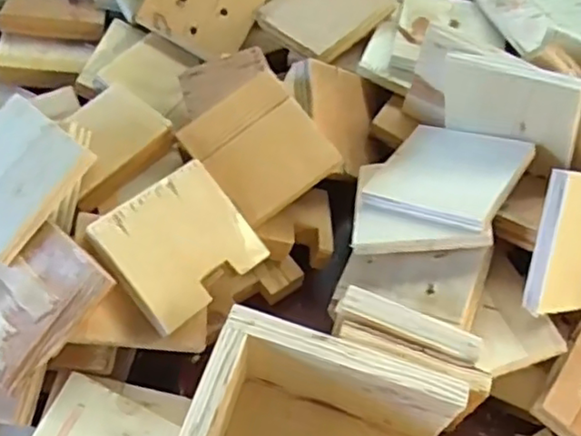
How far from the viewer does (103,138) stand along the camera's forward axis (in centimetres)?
46.7

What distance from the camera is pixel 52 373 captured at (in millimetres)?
409

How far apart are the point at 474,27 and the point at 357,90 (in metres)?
0.116

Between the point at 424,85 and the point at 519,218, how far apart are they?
0.125 metres

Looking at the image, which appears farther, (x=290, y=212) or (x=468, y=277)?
(x=290, y=212)

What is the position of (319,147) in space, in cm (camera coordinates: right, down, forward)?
(2.0, -5.0, 46.1)

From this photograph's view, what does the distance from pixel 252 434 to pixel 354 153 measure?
225mm

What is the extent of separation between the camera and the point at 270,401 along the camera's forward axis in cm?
43.3

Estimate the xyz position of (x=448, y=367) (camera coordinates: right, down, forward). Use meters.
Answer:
(0.091, 0.086, 0.380)

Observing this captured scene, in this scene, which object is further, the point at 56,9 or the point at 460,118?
the point at 56,9

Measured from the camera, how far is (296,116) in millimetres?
464

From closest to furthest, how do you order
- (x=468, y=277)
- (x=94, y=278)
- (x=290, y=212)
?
(x=94, y=278) < (x=468, y=277) < (x=290, y=212)

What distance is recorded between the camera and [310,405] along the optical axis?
433 mm

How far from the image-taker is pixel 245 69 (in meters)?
0.517

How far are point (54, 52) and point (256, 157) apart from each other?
249mm

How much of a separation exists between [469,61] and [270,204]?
0.556 ft

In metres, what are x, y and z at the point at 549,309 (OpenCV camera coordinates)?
(0.166, 0.059, 0.424)

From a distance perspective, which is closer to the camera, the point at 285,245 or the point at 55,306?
the point at 55,306

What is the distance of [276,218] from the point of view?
0.473 meters

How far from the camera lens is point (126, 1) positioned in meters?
0.593

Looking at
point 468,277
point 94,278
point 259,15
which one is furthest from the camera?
point 259,15

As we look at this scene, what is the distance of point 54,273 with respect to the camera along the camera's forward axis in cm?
39.1
